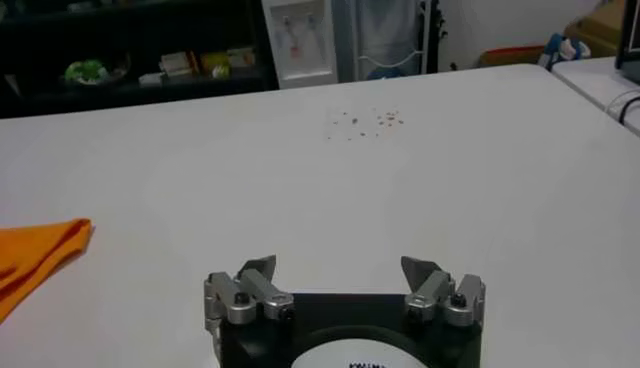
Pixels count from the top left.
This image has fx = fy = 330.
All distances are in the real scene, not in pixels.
d(the spot at pixel [369, 277], the spot at pixel [30, 308]): 31.8 cm
spatial distance the spot at pixel [65, 306] to the spot at pixel [47, 235]: 12.3 cm
distant one of the spot at pixel [426, 179], the spot at pixel [197, 104]: The spot at pixel [197, 104]
farther from viewpoint the spot at pixel [30, 308] vs the spot at pixel [47, 235]: The spot at pixel [47, 235]
the spot at pixel [369, 277] distance from viewpoint: 28.8 cm
direct distance the spot at pixel [481, 76]–the spot at pixel [426, 179]: 30.9 cm
nearest pick (the spot at pixel [481, 76], the spot at pixel [65, 306]): The spot at pixel [65, 306]
